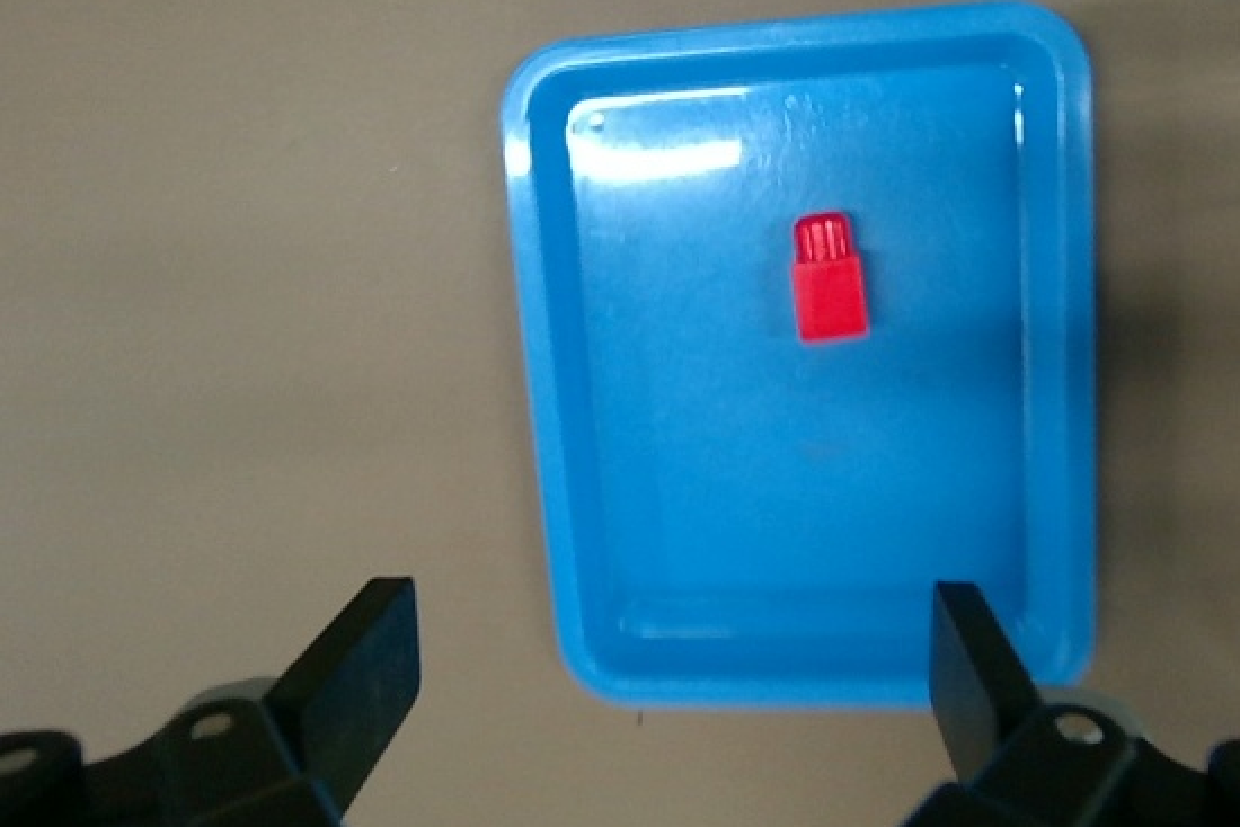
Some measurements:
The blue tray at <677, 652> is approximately 10 inches in width.
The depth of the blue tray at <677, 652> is 18 inches.
